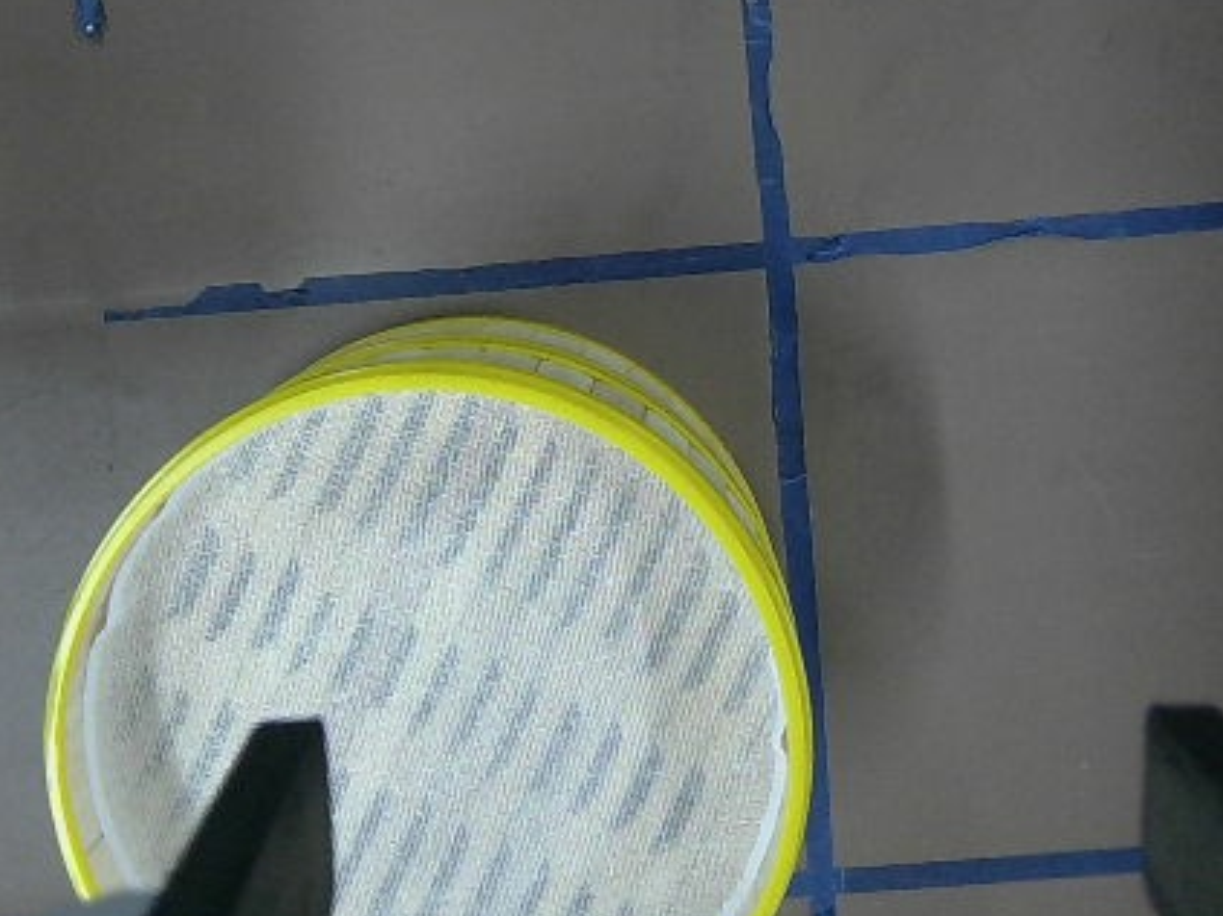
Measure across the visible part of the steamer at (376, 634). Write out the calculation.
True span ≈ 21.3 cm
Endpoints: (62, 634), (793, 634)
Apparent span = 793 - 62 = 731 px
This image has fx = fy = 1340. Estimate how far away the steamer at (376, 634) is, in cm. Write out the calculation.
Depth = focal length × true span / apparent span = 1340 × 21.3 / 731 = 39.0 cm
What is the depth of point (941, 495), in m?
0.495
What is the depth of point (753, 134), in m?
0.487
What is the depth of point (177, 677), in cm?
41.4
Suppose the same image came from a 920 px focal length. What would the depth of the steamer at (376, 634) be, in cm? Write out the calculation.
Depth = focal length × true span / apparent span = 920 × 21.3 / 731 = 26.8 cm
